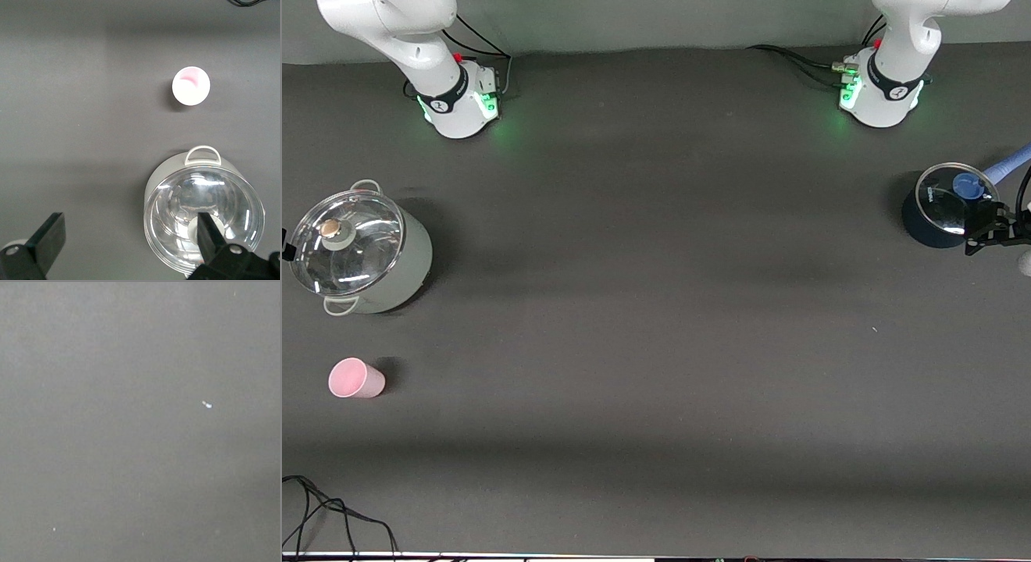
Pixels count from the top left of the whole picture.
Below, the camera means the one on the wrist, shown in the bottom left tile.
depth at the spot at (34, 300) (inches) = 20.8
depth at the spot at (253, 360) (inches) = 20.3
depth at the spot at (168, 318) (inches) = 20.4
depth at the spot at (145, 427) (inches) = 21.3
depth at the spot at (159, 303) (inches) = 20.3
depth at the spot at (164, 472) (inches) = 21.6
